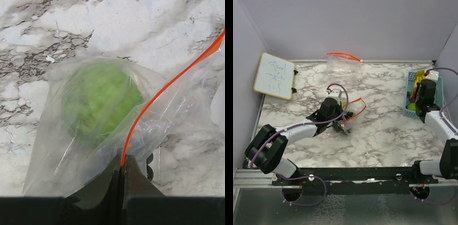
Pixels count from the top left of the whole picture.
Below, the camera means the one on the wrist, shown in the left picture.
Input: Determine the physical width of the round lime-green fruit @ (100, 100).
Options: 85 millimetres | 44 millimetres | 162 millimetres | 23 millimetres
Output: 85 millimetres
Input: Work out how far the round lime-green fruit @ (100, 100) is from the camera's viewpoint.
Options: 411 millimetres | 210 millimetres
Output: 210 millimetres
